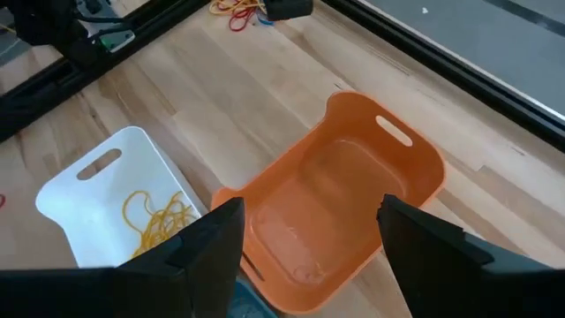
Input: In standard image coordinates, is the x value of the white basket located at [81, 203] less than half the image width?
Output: Yes.
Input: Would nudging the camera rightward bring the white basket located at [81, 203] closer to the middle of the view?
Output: No.
